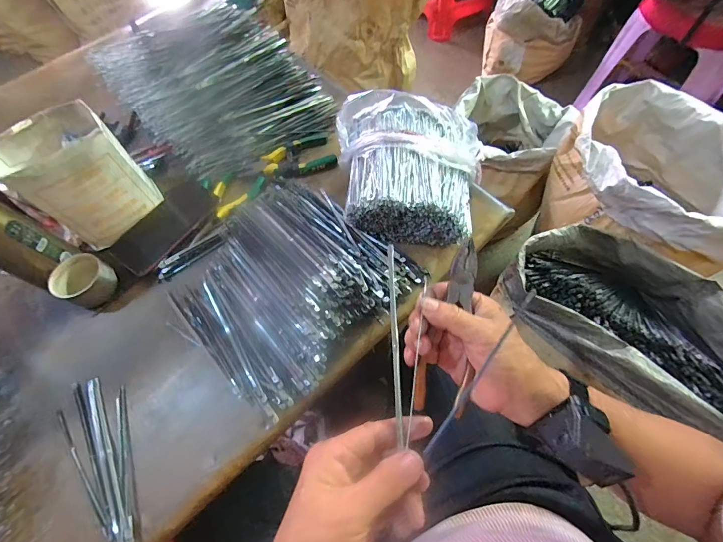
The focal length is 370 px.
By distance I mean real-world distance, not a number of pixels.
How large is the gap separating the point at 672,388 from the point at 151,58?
2.863 ft

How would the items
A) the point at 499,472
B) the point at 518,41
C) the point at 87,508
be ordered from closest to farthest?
1. the point at 87,508
2. the point at 499,472
3. the point at 518,41

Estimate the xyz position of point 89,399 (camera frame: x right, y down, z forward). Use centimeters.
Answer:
(-32.5, 15.4, 45.5)

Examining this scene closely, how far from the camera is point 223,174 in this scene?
0.59 metres

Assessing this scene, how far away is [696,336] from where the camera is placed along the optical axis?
0.61 meters

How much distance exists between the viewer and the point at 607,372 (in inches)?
20.01

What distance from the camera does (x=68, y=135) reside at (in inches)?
19.01

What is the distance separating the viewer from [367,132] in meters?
0.52

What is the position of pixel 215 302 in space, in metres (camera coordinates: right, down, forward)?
(-0.190, 0.041, 0.485)

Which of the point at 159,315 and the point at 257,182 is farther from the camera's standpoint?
the point at 257,182

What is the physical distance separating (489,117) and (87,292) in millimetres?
1020

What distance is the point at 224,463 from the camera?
41.6cm

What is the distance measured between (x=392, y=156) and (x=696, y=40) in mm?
1294

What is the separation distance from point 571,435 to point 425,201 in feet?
0.95

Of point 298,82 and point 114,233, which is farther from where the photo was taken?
point 298,82

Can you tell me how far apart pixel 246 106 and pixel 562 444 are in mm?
597

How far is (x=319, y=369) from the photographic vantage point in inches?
17.01

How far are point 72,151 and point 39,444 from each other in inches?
13.33

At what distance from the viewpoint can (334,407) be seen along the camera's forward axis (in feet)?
3.25

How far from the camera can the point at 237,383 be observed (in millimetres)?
445

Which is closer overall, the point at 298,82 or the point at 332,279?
the point at 332,279

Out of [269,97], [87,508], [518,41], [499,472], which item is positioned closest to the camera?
[87,508]

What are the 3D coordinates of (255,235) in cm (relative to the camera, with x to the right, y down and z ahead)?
(-13.9, -4.8, 48.3)
